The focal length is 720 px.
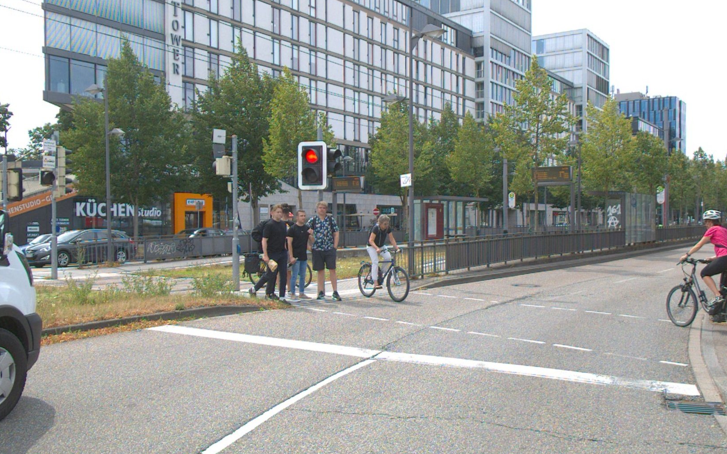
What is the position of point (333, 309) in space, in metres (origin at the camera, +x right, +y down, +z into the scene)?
(-0.54, 1.39, 12.68)

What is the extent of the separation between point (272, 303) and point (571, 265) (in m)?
17.0

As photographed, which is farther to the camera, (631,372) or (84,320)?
(84,320)

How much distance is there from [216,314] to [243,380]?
479 centimetres

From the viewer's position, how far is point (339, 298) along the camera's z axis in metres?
14.5

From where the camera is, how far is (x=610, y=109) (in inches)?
1391

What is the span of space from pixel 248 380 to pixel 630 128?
33.4 metres

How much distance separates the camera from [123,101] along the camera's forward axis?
126 ft

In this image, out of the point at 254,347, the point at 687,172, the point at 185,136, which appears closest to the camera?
the point at 254,347

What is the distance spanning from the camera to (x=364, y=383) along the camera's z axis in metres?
6.85

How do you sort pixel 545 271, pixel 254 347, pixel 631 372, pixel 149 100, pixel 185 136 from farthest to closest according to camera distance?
pixel 185 136, pixel 149 100, pixel 545 271, pixel 254 347, pixel 631 372

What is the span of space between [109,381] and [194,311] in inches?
181

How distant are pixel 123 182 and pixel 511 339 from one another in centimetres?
3279

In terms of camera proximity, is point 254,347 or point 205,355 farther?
point 254,347

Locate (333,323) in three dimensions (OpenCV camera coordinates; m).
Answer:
(-0.45, 1.39, 10.81)

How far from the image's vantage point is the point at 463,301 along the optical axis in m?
14.6

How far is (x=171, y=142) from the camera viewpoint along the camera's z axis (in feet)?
125

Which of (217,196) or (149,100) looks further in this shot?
(217,196)

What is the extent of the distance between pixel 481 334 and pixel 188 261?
19.2 m

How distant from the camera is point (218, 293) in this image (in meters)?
12.6

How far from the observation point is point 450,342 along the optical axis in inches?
371

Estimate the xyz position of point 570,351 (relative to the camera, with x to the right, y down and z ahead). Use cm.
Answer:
(257, 148, 895)

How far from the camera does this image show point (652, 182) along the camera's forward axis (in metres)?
43.2
